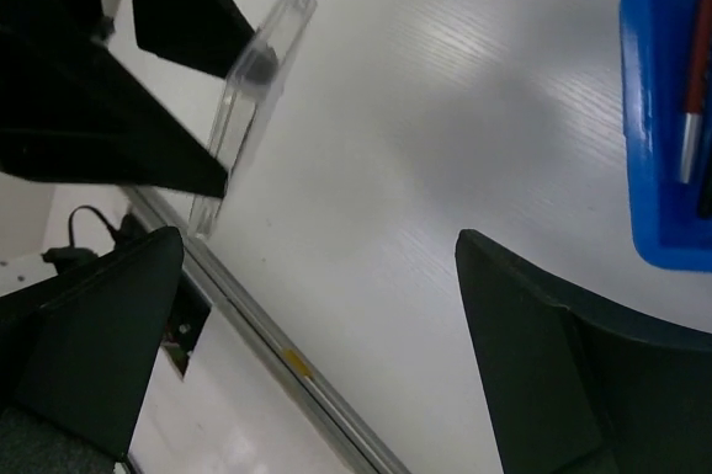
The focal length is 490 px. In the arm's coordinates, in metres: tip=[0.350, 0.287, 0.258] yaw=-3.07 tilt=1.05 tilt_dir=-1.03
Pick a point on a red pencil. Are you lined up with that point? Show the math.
Red pencil: at (694, 88)
Spot straight below the gripper: (539, 206)
Error right in the picture ~ 0.089 m
Error up in the picture ~ 0.069 m
Picture right, in the arm's axes = (cos(yaw), sin(yaw)) = (cos(-3.07), sin(-3.07)) = (-0.997, -0.072)
Picture up, in the arm's axes = (-sin(yaw), cos(yaw)) = (0.072, -0.997)
Move = error right * picture right + error up * picture up = 0.089 * (-0.997, -0.072) + 0.069 * (0.072, -0.997) = (-0.084, -0.075) m
New position = tip + move = (0.350, 0.287) + (-0.084, -0.075) = (0.266, 0.212) m
Length of the move = sqrt((-0.084)**2 + (-0.075)**2) = 0.113 m
Lined up (within 0.02 m)? 0.113 >= 0.02, so no
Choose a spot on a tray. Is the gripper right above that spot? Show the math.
Tray: at (657, 68)
Spot straight below the gripper: (539, 206)
Error right in the picture ~ 0.077 m
Error up in the picture ~ 0.070 m
Picture right, in the arm's axes = (cos(yaw), sin(yaw)) = (cos(-3.07), sin(-3.07)) = (-0.997, -0.072)
Picture up, in the arm's axes = (-sin(yaw), cos(yaw)) = (0.072, -0.997)
Move = error right * picture right + error up * picture up = 0.077 * (-0.997, -0.072) + 0.070 * (0.072, -0.997) = (-0.072, -0.075) m
New position = tip + move = (0.350, 0.287) + (-0.072, -0.075) = (0.278, 0.212) m
Length of the move = sqrt((-0.072)**2 + (-0.075)**2) = 0.104 m
Lined up (within 0.02 m)? 0.104 >= 0.02, so no
